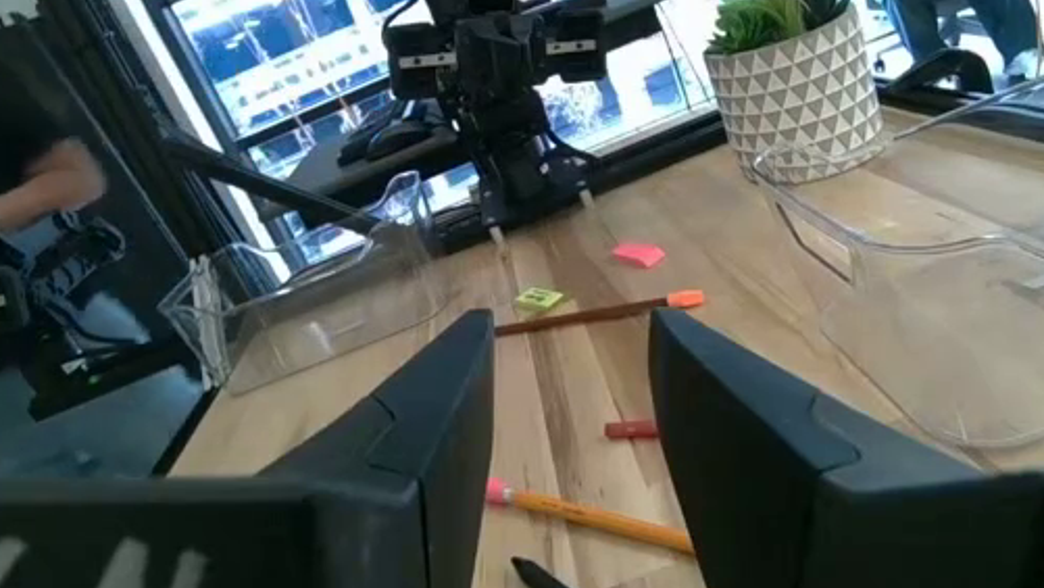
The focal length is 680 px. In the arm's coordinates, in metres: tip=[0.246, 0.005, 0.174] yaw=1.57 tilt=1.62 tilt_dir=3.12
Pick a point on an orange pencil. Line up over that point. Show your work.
Orange pencil: at (638, 530)
Where the gripper would land: below the picture
Error right in the picture ~ -0.021 m
Error up in the picture ~ 0.160 m
Picture right, in the arm's axes = (cos(yaw), sin(yaw)) = (cos(1.57), sin(1.57)) = (0.001, 1.000)
Picture up, in the arm's axes = (-sin(yaw), cos(yaw)) = (-1.000, 0.001)
Move = error right * picture right + error up * picture up = -0.021 * (0.001, 1.000) + 0.160 * (-1.000, 0.001) = (-0.160, -0.021) m
Target = tip + move = (0.246, 0.005) + (-0.160, -0.021) = (0.086, -0.016) m
Length of the move = sqrt((-0.160)**2 + (-0.021)**2) = 0.161 m
Lined up before the move (within 0.02 m)? 0.161 >= 0.02, so no
